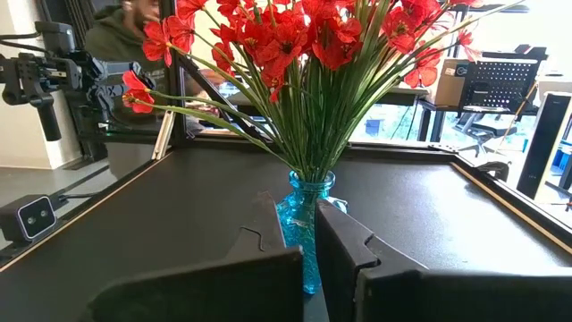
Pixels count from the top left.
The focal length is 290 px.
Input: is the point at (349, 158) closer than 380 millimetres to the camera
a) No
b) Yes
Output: a
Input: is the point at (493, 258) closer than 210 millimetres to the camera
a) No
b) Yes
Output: a
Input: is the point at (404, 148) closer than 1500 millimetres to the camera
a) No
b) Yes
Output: b
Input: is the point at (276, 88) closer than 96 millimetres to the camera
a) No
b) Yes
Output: a
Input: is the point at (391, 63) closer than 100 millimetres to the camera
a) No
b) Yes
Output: a
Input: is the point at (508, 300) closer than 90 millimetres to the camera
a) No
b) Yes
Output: b
